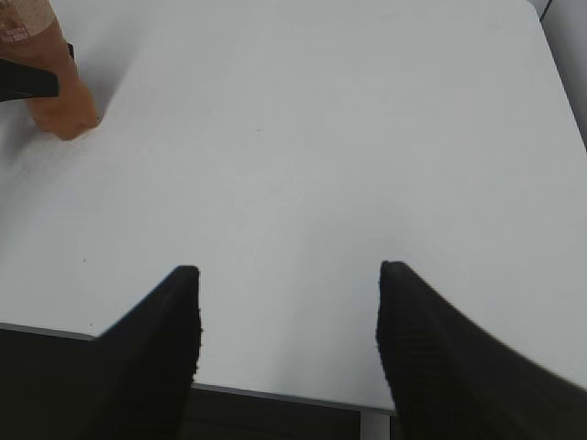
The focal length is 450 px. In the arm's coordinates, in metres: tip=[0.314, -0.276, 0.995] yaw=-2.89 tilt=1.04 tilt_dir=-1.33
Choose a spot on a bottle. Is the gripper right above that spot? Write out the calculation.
Bottle: at (67, 112)
Spot straight below the gripper: (280, 435)
Offset right in the image ≈ -0.206 m
Offset up in the image ≈ 0.282 m
Image right, in the arm's axes = (cos(yaw), sin(yaw)) = (cos(-2.89), sin(-2.89)) = (-0.969, -0.249)
Image up, in the arm's axes = (-sin(yaw), cos(yaw)) = (0.249, -0.969)
Move = offset right × image right + offset up × image up = -0.206 × (-0.969, -0.249) + 0.282 × (0.249, -0.969) = (0.270, -0.222) m
Target = tip + move = (0.314, -0.276) + (0.270, -0.222) = (0.584, -0.498) m
Distance to move = √(0.270² + (-0.222)²) = 0.350 m
Lined up (within 0.02 m)? 0.350 ≥ 0.02, so no
